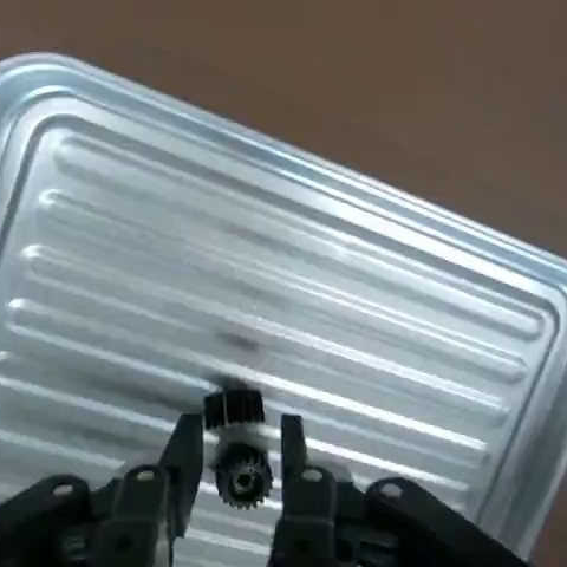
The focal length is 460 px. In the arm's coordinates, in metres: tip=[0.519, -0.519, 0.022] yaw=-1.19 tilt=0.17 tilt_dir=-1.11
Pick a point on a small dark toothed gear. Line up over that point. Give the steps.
Small dark toothed gear: pixel (240, 480)
Going straight down, the gripper lands at: (239, 422)
Offset right in the picture ≈ 0.000 m
Offset up in the picture ≈ -0.022 m
Picture right, in the arm's axes = (cos(yaw), sin(yaw)) = (cos(-1.19), sin(-1.19)) = (0.372, -0.928)
Picture up, in the arm's axes = (-sin(yaw), cos(yaw)) = (0.928, 0.372)
Move = offset right × picture right + offset up × picture up = 0.000 × (0.372, -0.928) + (-0.022) × (0.928, 0.372) = (-0.020, -0.008) m
New position = tip + move = (0.519, -0.519) + (-0.020, -0.008) = (0.499, -0.527) m
Distance to move = √((-0.020)² + (-0.008)²) = 0.022 m
Lined up before moving (within 0.02 m)? 0.022 ≥ 0.02, so no
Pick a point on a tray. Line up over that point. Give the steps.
Tray: pixel (278, 213)
Going straight down, the gripper lands at: (239, 422)
Offset right in the picture ≈ 0.016 m
Offset up in the picture ≈ 0.078 m
Picture right, in the arm's axes = (cos(yaw), sin(yaw)) = (cos(-1.19), sin(-1.19)) = (0.372, -0.928)
Picture up, in the arm's axes = (-sin(yaw), cos(yaw)) = (0.928, 0.372)
Move = offset right × picture right + offset up × picture up = 0.016 × (0.372, -0.928) + 0.078 × (0.928, 0.372) = (0.078, 0.014) m
New position = tip + move = (0.519, -0.519) + (0.078, 0.014) = (0.597, -0.505) m
Distance to move = √(0.078² + 0.014²) = 0.079 m
Lined up before moving (within 0.02 m)? 0.079 ≥ 0.02, so no
